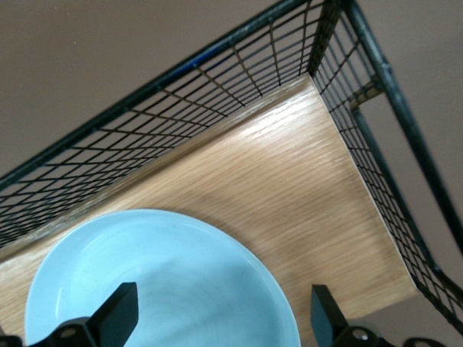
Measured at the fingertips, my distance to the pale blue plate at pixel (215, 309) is 4 centimeters.
